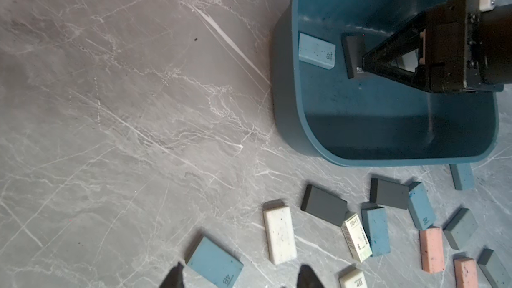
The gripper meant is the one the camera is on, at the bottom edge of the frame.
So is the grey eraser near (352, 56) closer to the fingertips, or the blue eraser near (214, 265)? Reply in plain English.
If you compare the grey eraser near (352, 56) and the blue eraser near (214, 265), the one nearest the gripper jaws is the blue eraser.

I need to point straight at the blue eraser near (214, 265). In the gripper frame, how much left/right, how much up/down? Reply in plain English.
To line the gripper up with the blue eraser near (214, 265) in its own frame, it should move 23 mm to the left and 116 mm down.

